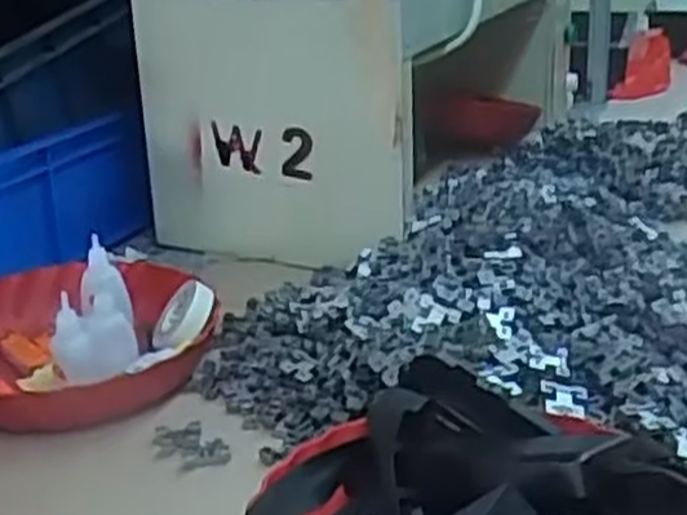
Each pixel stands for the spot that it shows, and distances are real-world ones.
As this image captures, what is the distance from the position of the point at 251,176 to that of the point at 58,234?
0.21 m

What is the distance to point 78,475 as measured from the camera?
2.270ft

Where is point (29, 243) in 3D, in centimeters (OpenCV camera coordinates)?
(-32.4, -1.5, 102.7)

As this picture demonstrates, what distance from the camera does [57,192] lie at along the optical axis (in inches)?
40.45

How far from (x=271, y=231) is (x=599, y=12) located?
0.96 metres

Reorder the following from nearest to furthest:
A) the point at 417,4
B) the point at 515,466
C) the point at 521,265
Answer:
1. the point at 515,466
2. the point at 521,265
3. the point at 417,4

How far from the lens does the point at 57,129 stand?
1037 millimetres

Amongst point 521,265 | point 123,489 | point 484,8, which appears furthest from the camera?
point 484,8

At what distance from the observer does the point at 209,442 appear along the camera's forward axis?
0.71 metres

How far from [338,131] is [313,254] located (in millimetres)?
164

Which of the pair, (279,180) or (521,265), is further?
(279,180)

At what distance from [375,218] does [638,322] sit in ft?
1.09

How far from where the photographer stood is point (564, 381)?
705 mm

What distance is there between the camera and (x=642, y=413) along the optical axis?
2.244ft

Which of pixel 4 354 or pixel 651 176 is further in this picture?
pixel 651 176

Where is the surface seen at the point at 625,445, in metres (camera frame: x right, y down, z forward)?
(0.155, 0.103, 0.553)

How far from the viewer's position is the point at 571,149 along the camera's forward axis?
4.063 feet

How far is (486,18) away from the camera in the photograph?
109.7cm

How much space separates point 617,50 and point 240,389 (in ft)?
4.19

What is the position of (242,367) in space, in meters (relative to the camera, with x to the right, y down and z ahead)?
(-0.082, 0.089, 0.811)

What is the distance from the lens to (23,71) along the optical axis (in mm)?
998

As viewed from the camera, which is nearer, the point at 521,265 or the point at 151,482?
the point at 151,482

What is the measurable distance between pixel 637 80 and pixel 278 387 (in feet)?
4.21
